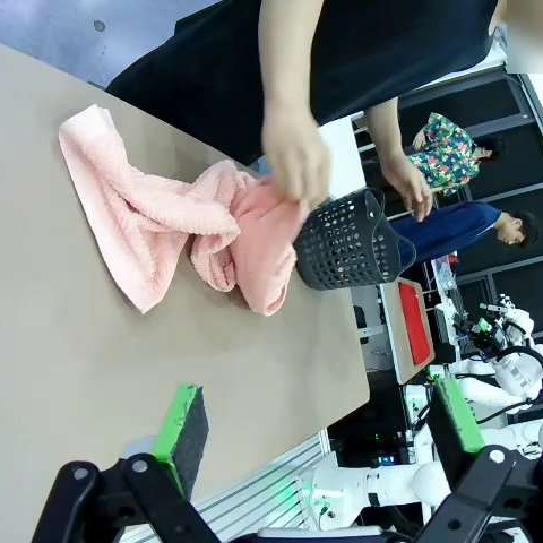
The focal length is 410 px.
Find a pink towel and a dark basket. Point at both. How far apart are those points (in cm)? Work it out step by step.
Pink towel: pixel (141, 214), depth: about 50.9 cm
Dark basket: pixel (347, 243), depth: about 90.9 cm
Offset across the image: about 29.9 cm
Depth offset = 90.9 - 50.9 = 40.0 cm
Total distance = sqrt(offset across the image^2 + depth offset^2) = sqrt(29.9^2 + 40.0^2) = 49.9 cm
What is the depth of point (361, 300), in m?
2.342
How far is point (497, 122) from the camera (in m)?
3.794
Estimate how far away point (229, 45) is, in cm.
61.4
